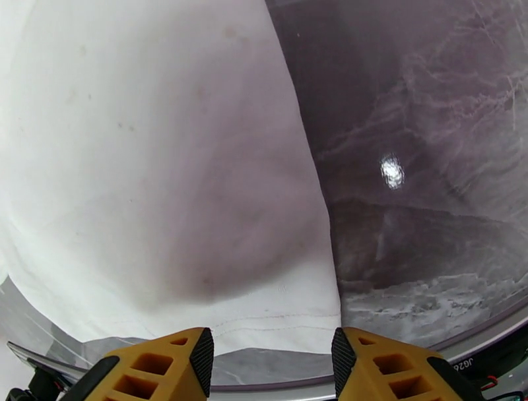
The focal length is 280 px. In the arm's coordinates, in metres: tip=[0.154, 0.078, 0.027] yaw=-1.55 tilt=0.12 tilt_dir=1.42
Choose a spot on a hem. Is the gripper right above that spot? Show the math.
Hem: pixel (264, 324)
Going straight down, the gripper lands at: (283, 300)
Gap right in the picture ≈ -0.008 m
Gap up in the picture ≈ -0.017 m
Picture right, in the arm's axes = (cos(yaw), sin(yaw)) = (cos(-1.55), sin(-1.55)) = (0.021, -1.000)
Picture up, in the arm's axes = (-sin(yaw), cos(yaw)) = (1.000, 0.021)
Move = gap right × picture right + gap up × picture up = -0.008 × (0.021, -1.000) + (-0.017) × (1.000, 0.021) = (-0.017, 0.008) m
Goal = tip + move = (0.154, 0.078) + (-0.017, 0.008) = (0.137, 0.086) m
Length of the move = √((-0.017)² + 0.008²) = 0.019 m
Lined up (within 0.02 m)? 0.019 < 0.02, so yes
